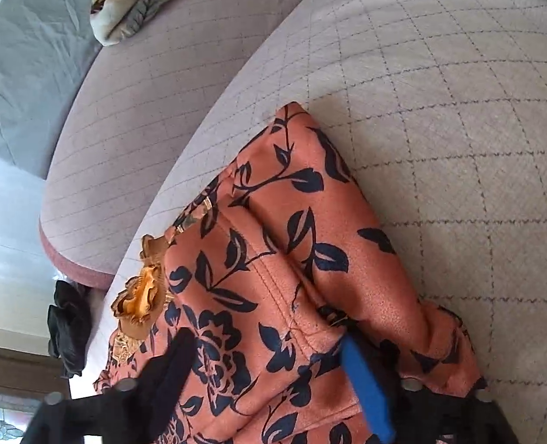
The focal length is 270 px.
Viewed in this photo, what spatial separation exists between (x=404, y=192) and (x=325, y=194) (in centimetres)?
4.1

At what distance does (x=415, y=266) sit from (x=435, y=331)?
0.03m

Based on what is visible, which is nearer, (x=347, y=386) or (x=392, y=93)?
(x=347, y=386)

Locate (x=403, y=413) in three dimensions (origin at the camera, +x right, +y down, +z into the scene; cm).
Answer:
(3.8, 5.3, 5.5)

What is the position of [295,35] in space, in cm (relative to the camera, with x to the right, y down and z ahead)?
(2.7, -21.8, 25.6)

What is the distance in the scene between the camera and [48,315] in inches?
18.91

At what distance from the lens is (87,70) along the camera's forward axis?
0.36 meters

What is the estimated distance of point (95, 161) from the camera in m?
0.36

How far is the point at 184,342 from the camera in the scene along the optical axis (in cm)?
10.3

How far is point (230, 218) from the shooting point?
0.514 feet

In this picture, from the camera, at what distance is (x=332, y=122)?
17.2 centimetres

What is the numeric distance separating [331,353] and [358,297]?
0.086 ft

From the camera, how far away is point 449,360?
76mm

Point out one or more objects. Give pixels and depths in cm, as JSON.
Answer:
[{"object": "pale quilted bed cover", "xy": [479, 148], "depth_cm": 10.1}, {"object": "black cloth", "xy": [69, 326], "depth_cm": 44.2}]

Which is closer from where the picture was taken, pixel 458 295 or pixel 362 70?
pixel 458 295

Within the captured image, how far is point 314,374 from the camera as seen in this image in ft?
0.36

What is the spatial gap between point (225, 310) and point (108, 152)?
36.6cm

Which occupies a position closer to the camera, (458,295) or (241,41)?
(458,295)
